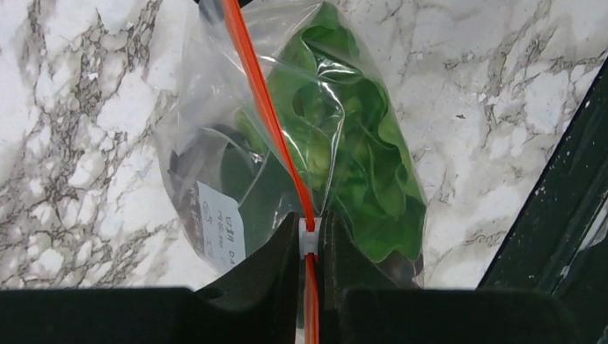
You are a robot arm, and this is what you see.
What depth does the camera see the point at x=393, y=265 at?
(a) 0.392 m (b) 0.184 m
b

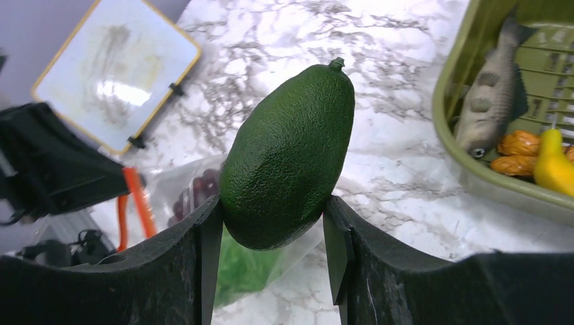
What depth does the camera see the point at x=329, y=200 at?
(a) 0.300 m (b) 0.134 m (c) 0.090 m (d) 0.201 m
b

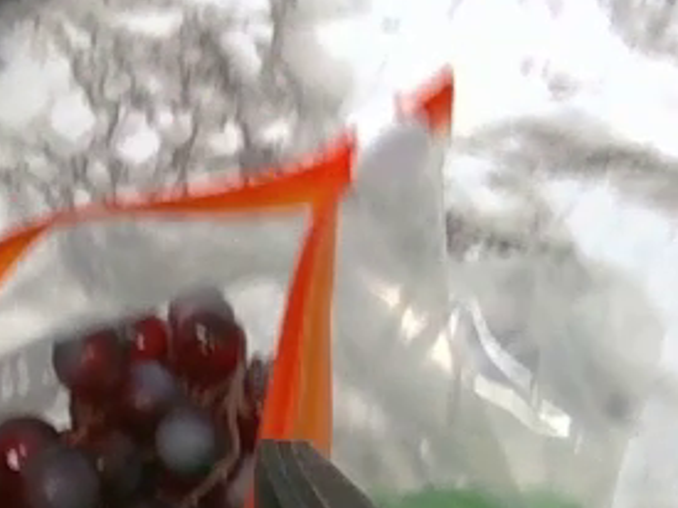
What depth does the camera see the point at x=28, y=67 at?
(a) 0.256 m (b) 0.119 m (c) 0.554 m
c

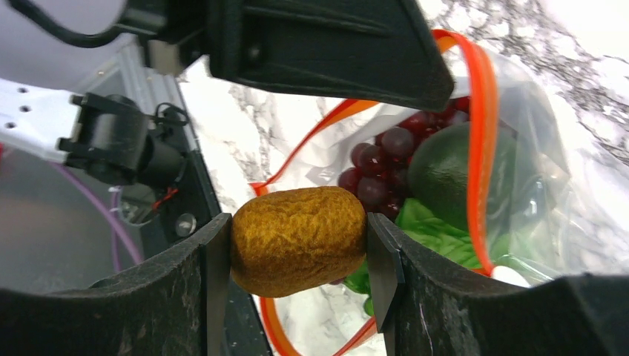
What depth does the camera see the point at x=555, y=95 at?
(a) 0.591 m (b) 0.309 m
b

